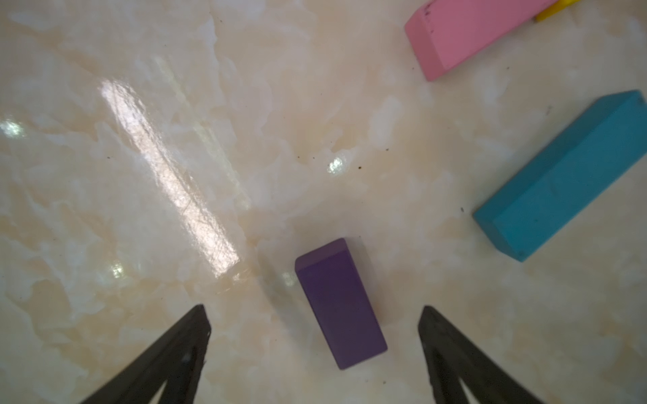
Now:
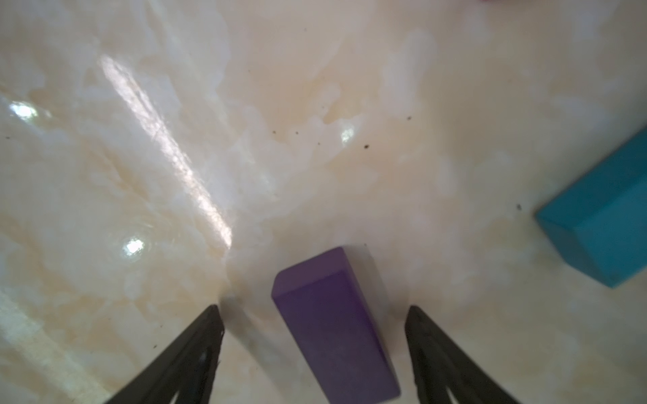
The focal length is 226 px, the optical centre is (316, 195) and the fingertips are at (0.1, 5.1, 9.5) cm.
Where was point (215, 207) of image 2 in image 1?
[253, 208]
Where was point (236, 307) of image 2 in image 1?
[263, 287]
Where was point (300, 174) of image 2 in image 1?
[315, 185]
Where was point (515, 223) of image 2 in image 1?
[460, 221]
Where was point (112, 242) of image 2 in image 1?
[173, 236]
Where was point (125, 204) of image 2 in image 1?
[188, 206]
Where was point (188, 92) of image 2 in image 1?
[242, 130]
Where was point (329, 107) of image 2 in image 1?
[335, 141]
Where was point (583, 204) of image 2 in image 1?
[497, 205]
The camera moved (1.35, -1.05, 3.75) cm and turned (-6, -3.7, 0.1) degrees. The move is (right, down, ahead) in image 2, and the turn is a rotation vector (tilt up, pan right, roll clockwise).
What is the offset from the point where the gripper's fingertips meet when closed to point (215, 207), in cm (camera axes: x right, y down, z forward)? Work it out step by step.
Same point in image 1: (253, 208)
Lens distortion: small
Without the rotation = (253, 208) rotated by (6, 3.7, -0.1) degrees = (269, 184)
Shift in x = 269 - 215 = 54 px
Pixels from centre = 269 - 316 = -47 px
Depth = (focal length * move right - pixels from centre * move ahead) / shift = (226 * 1.35 - (-47) * 3.75) / 54 = (305.1 - (-176.25)) / 54 = 481.35 / 54 = 8.9 cm
Right of the camera = (x - centre x) * depth / focal length = (215 - 316) * 8.9 / 226 = -4.0 cm
Down from the camera = (y - centre y) * depth / focal length = (207 - 195) * 8.9 / 226 = 0.5 cm
From the fingertips = (right, down, depth) - fingertips = (-4.0, 0.5, 8.9) - (0.1, 5.1, 9.5) = (-4.1, -4.6, -0.6) cm
Would closing now pinch that exact spot? no
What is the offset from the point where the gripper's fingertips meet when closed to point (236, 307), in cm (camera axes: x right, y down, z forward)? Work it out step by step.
Same point in image 1: (263, 287)
Lens distortion: small
Without the rotation = (263, 287) rotated by (6, 3.7, -0.1) degrees = (280, 260)
Shift in y = 260 - 307 = -47 px
Pixels from centre = 260 - 195 = 65 px
Depth = (focal length * move down - pixels from centre * move ahead) / shift = (226 * (-1.05) - 65 * 3.75) / (-47) = (-237.3 - 243.75) / (-47) = -481.05 / (-47) = 10.2 cm
Right of the camera ~ -3.6 cm
Down from the camera ~ 4.7 cm
From the fingertips = (right, down, depth) - fingertips = (-3.6, 4.7, 10.2) - (0.1, 5.1, 9.5) = (-3.7, -0.4, 0.7) cm
Would closing now pinch that exact spot? maybe
